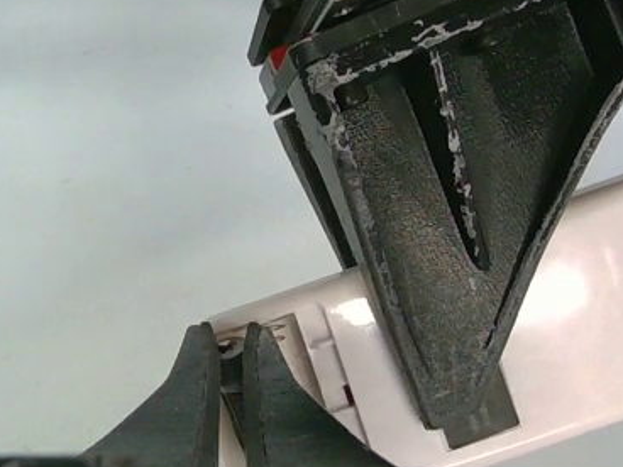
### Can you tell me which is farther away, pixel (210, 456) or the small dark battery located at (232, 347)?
The small dark battery located at (232, 347), by depth.

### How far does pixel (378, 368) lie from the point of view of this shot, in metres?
0.149 metres from the camera.

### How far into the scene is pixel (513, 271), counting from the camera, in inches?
Depth: 5.6 inches.

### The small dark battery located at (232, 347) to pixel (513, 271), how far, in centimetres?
About 6.0 centimetres, straight-line.

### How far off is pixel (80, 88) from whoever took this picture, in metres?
It's roughly 0.401 metres from the lens.

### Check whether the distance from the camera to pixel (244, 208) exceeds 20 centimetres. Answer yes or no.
yes

